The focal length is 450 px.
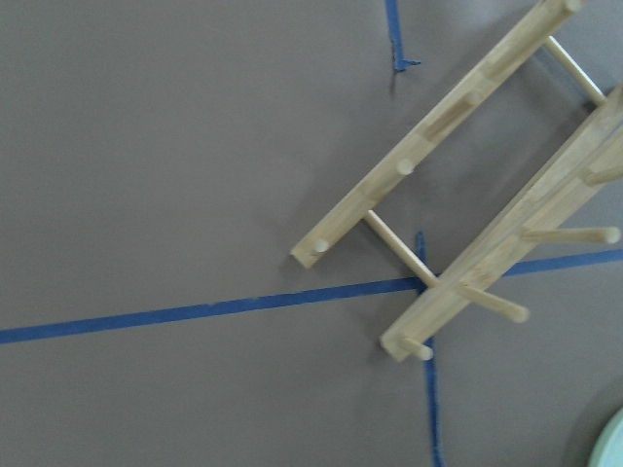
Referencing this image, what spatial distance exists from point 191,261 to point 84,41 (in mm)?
187

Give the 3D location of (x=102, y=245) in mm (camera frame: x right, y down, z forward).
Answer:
(-155, 7, 336)

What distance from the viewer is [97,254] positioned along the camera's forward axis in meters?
0.34

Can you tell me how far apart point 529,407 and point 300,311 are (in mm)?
204

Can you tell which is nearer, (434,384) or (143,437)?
(143,437)

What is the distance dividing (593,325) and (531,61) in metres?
0.23

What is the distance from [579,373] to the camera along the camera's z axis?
37.8cm

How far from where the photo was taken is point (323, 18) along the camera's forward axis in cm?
36.9

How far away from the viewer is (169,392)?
0.34 meters

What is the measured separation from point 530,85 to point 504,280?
0.17 meters

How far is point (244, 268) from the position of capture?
0.35 m

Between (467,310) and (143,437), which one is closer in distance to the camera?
(143,437)

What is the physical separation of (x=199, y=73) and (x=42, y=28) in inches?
4.75

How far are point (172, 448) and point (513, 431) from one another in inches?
10.56

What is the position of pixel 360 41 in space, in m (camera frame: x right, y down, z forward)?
(0.040, -0.160, 0.372)

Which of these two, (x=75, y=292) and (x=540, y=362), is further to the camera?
(x=540, y=362)

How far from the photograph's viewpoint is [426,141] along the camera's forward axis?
1.060 ft

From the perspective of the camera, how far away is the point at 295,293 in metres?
0.35

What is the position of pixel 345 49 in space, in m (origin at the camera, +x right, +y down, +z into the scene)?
(0.027, -0.153, 0.370)

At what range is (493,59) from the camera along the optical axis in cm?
31.9

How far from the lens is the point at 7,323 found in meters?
0.32
